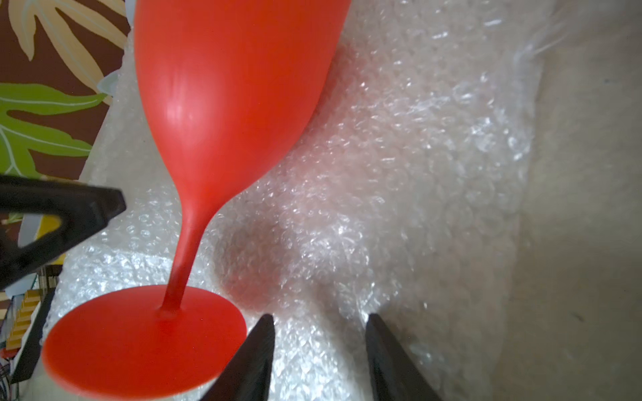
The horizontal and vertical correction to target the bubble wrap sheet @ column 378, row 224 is 3 cm to the right and 3 cm up.
